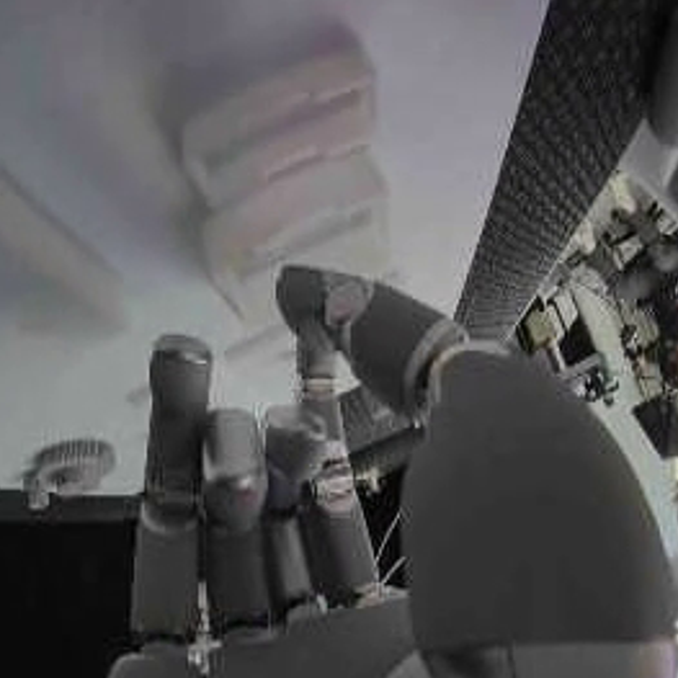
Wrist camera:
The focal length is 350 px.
Operator: farther from camera: the point at (204, 42) or the point at (612, 318)?
Robot: the point at (612, 318)
Operator: Find the depth of the point at (635, 284). No need to be exact.
Robot: about 1.7 metres
Operator: please estimate depth for the point at (509, 39)
No need to be exact.
Robot: about 0.1 metres
Operator: Is it the point at (627, 297) or the point at (650, 424) that's farther from the camera?
Robot: the point at (650, 424)
